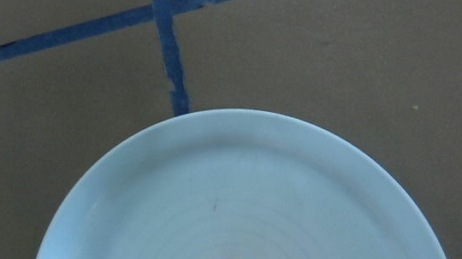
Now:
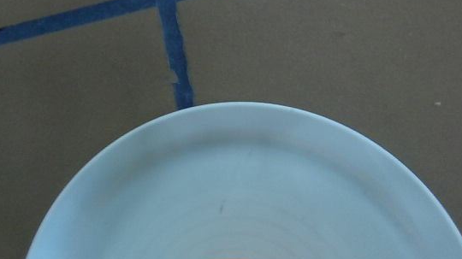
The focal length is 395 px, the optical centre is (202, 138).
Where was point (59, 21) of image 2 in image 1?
[65, 35]
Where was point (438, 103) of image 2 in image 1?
[416, 107]
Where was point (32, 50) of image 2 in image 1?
[40, 62]
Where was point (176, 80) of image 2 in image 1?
[173, 89]
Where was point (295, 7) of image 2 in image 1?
[282, 18]
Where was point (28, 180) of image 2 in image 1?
[39, 182]
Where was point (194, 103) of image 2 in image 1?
[189, 109]
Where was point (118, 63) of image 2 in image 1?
[119, 73]
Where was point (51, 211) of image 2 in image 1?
[60, 210]
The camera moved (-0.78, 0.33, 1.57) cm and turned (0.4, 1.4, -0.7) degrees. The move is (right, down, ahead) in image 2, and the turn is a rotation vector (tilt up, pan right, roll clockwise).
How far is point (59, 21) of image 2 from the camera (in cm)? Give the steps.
Same point in image 1: (65, 35)
Lens distortion: small
Corrected for the turn = (65, 35) rotated by (-0.4, -1.4, 0.7) degrees = (56, 35)
Disparity in y = 35 - 21 = 14 px
Pixels from centre = 35 - 138 = -103 px
Depth = (focal length · move down - pixels from centre · move ahead) / disparity = (395 · 0.33 - (-103) · 1.57) / 14 = (130.35 - (-161.71)) / 14 = 292.06 / 14 = 20.9 cm
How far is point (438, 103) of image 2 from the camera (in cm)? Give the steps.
Same point in image 1: (416, 107)
Lens distortion: small
Corrected for the turn = (416, 107) rotated by (-0.4, -1.4, 0.7) degrees = (404, 113)
Disparity in x = 404 - 438 = -34 px
Pixels from centre = 404 - 202 = 202 px
Depth = (focal length · move right - pixels from centre · move ahead) / disparity = (395 · (-0.78) - 202 · 1.57) / (-34) = (-308.1 - 317.14) / (-34) = -625.24 / (-34) = 18.4 cm
